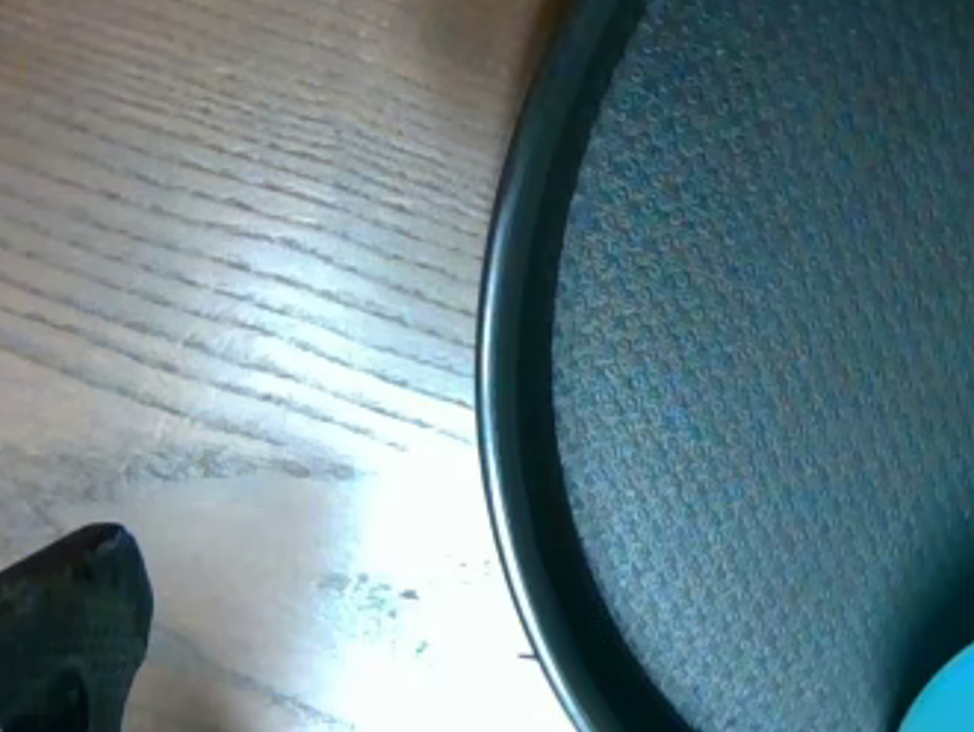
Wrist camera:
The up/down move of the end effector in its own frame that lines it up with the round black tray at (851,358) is 2.1 inches down.
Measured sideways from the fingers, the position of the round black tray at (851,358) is 2.3 inches to the right.
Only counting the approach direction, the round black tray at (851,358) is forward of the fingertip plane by 4.7 inches.
